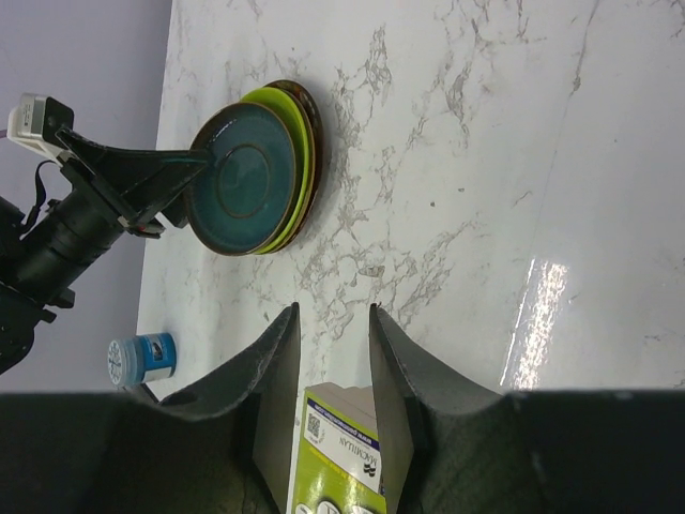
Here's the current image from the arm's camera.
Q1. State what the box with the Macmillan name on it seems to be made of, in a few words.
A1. Cardboard or paperboard

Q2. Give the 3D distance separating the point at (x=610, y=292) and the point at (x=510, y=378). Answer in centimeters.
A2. 7.3 centimeters

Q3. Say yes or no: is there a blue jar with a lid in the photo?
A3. Yes, there is.

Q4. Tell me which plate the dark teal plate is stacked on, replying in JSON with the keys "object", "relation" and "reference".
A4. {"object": "dark teal plate", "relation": "on", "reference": "lime green plate"}

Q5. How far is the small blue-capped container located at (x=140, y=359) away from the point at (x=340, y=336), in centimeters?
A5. 33.5 centimeters

